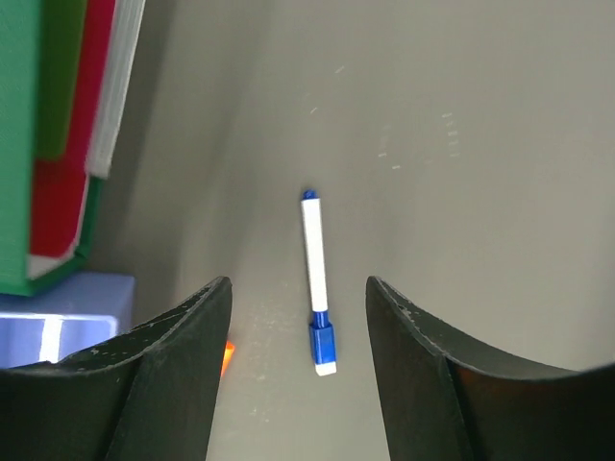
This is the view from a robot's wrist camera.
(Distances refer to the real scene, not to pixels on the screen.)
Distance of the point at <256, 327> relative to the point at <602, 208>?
27.2 cm.

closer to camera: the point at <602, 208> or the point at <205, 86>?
The point at <205, 86>.

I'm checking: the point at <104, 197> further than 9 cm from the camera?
Yes.

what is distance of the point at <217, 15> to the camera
19.6 cm.

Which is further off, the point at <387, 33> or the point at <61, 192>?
The point at <387, 33>.

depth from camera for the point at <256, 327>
22.2 cm.

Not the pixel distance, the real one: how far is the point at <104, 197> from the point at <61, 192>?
2.1 cm.

